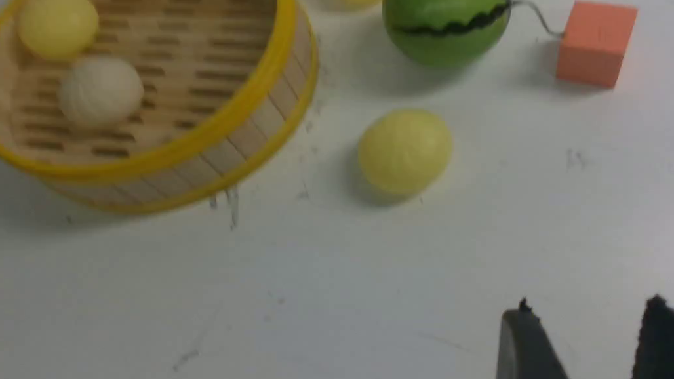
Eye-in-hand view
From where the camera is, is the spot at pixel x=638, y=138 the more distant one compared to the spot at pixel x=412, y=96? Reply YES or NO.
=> NO.
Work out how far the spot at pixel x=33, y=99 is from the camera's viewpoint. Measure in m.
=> 0.425m.
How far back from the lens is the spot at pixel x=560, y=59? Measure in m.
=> 0.339m.
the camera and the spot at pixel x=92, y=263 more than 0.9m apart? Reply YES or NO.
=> NO.
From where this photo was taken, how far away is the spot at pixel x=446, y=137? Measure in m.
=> 0.331m.
